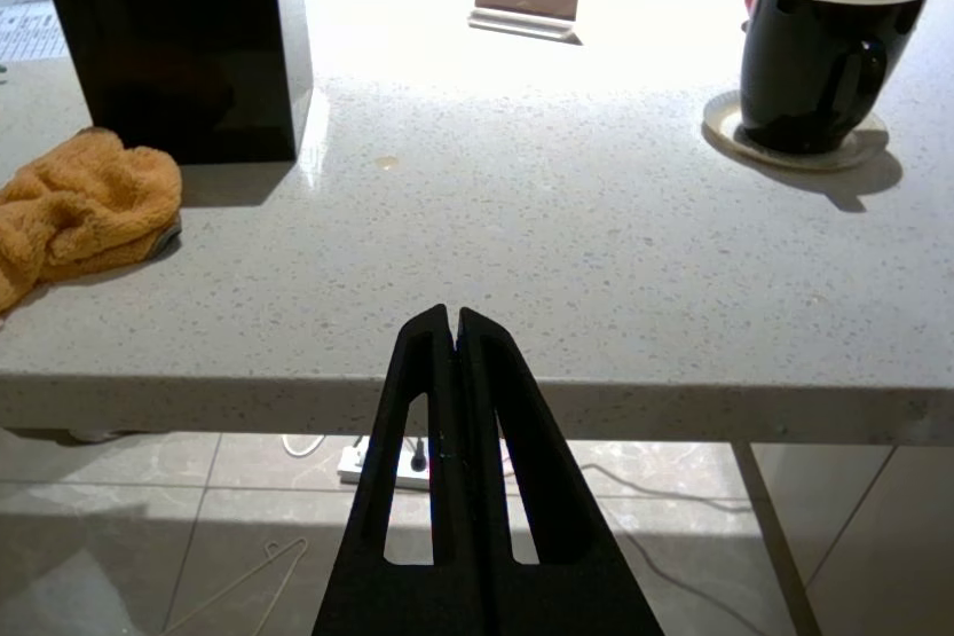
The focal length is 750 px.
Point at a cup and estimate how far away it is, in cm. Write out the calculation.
Pixel: (822, 48)
Endpoints: (744, 35), (889, 73)
Apparent size = sqrt((889 - 744)^2 + (73 - 35)^2) = 150 px
Actual size: about 8.2 cm
Distance = focal length * actual size / apparent size = 750 * 8.2 / 150 = 41.0 cm
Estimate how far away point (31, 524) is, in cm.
122.6
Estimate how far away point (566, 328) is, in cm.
35.1
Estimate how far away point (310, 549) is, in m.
1.157
